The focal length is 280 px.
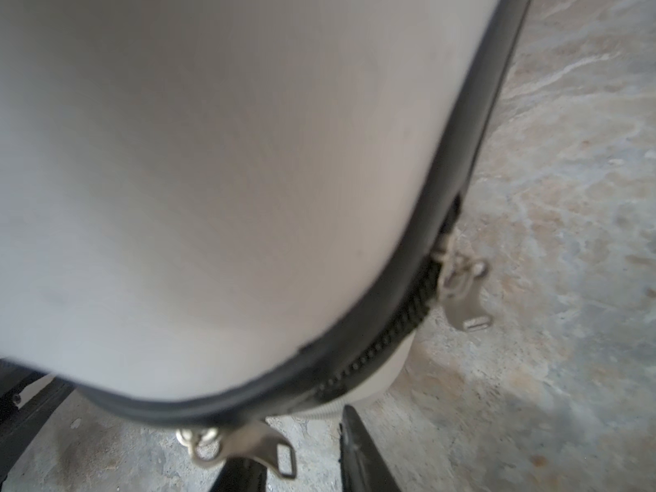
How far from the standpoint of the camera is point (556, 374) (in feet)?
0.454

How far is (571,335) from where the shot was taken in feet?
0.481

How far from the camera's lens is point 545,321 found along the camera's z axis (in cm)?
15.2

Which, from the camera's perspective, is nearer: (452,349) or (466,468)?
(466,468)

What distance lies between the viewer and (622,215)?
0.572 ft

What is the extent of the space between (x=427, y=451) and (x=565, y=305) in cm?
9.9

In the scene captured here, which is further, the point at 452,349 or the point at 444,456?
the point at 452,349

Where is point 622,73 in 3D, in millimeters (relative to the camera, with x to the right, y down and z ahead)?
(208, -114, 232)

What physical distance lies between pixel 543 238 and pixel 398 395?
0.398 feet

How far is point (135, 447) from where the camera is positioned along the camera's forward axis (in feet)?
0.537

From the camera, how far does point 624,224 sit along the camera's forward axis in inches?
6.74

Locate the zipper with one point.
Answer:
(383,328)

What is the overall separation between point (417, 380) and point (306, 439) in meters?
0.067

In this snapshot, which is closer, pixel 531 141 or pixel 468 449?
pixel 468 449

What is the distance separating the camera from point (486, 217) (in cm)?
19.4

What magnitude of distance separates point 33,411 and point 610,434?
0.886ft

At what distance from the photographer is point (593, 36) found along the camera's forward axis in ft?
0.860

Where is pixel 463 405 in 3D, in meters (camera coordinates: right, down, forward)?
(0.066, 0.074, 0.138)
